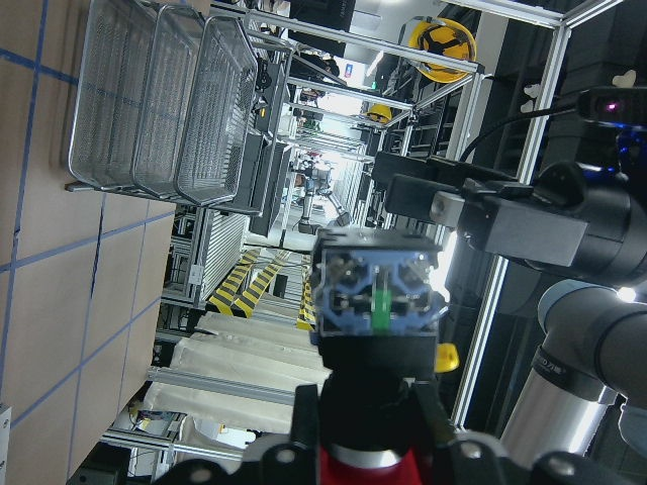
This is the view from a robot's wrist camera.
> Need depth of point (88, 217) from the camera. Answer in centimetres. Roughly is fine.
76 cm
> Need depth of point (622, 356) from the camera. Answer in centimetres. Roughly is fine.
39 cm
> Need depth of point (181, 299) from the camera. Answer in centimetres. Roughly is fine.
193 cm
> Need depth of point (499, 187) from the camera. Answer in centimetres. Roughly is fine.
27 cm
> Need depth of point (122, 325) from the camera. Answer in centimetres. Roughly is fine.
104 cm
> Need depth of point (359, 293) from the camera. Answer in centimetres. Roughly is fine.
12 cm
